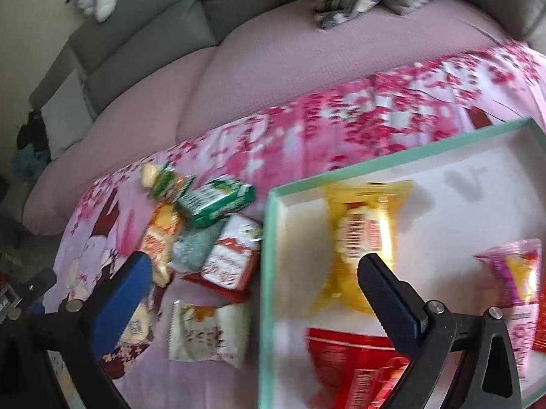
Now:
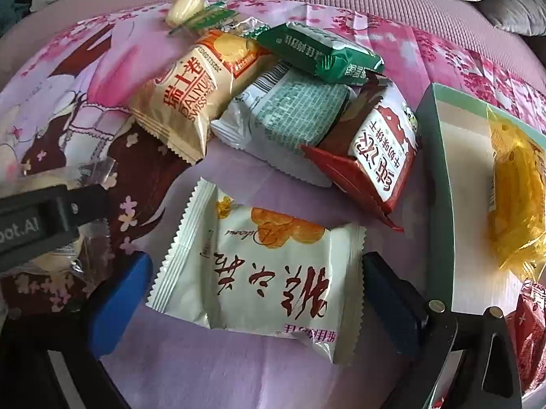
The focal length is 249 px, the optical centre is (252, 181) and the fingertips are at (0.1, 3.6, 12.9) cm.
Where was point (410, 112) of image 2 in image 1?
[252, 226]
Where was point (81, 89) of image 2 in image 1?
[112, 246]
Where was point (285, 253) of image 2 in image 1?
[205, 323]
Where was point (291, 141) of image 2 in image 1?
[194, 269]
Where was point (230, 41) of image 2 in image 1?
[163, 215]
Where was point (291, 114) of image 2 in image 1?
[193, 253]
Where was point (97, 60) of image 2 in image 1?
[115, 223]
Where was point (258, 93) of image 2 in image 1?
[178, 246]
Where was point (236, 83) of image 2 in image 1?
[174, 238]
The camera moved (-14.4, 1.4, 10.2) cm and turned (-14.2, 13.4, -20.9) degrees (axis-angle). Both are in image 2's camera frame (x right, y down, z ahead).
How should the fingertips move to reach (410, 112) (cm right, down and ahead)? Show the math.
Same point in image 1: (252, 226)
Lens distortion: too large to triangulate
Depth by eye ≈ 11.3 cm
Right of the camera ≈ 8.7 cm
Down from the camera ≈ -3.8 cm
From the fingertips = (right, down, depth) - fingertips = (8.7, -3.8, 11.3) - (0.1, 3.6, 12.9) = (8.6, -7.4, -1.6) cm
Would the fingertips close on that exact spot? no
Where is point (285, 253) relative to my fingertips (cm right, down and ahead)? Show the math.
Same point in image 1: (205, 323)
Lens distortion: too large to triangulate
Depth by eye ≈ 9.5 cm
Right of the camera ≈ 1.3 cm
Down from the camera ≈ 2.9 cm
From the fingertips = (right, down, depth) - fingertips = (1.3, 2.9, 9.5) - (0.1, 3.6, 12.9) = (1.2, -0.7, -3.4) cm
Would the fingertips close on that exact spot? maybe
